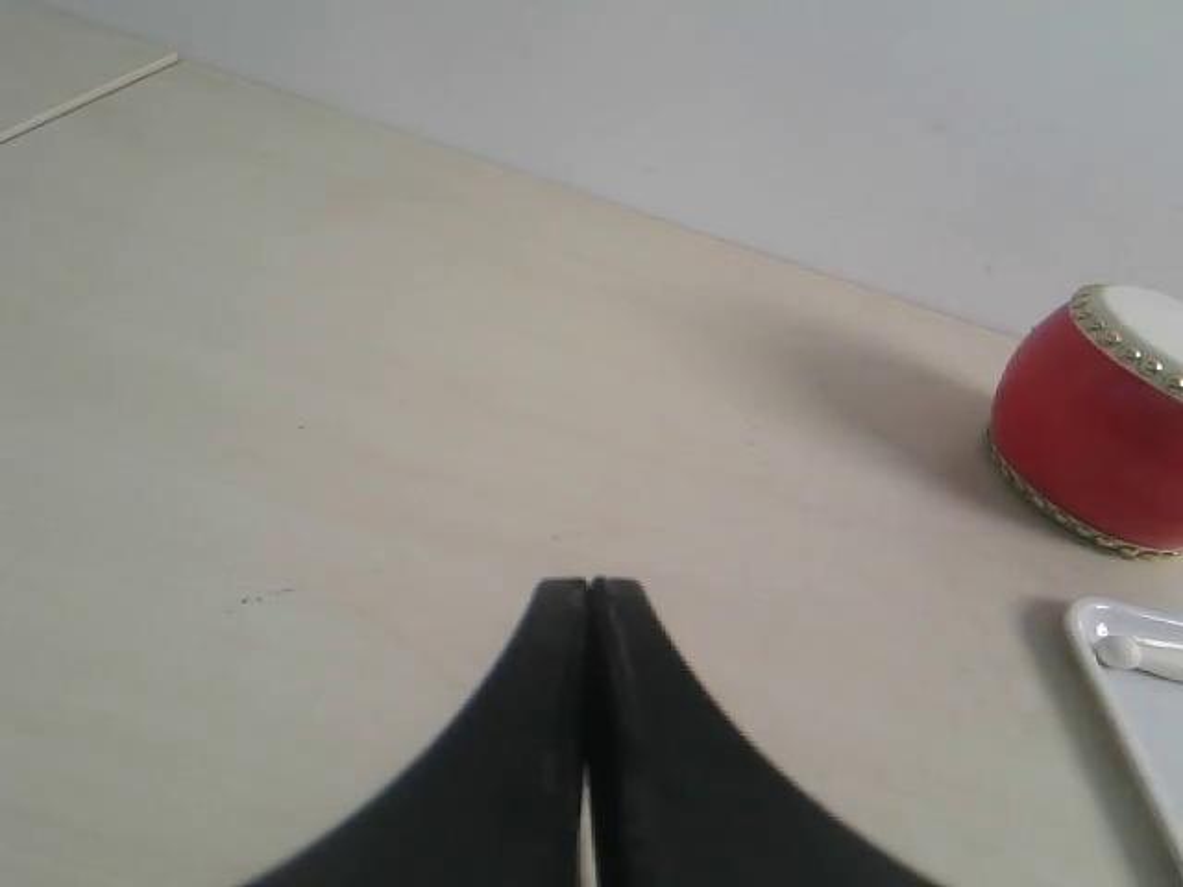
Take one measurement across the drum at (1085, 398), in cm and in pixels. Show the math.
Real size: about 13.5 cm
Opposite edges: (1085, 287), (1085, 538)
Apparent size = 538 - 287 = 251 px
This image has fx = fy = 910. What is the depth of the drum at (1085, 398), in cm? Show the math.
Depth = focal length * real size / apparent size = 910 * 13.5 / 251 = 48.9 cm
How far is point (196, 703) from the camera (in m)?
0.28
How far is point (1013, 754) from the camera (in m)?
0.36
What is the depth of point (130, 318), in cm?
41.3
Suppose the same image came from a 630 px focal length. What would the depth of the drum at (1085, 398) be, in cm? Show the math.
Depth = focal length * real size / apparent size = 630 * 13.5 / 251 = 33.9 cm
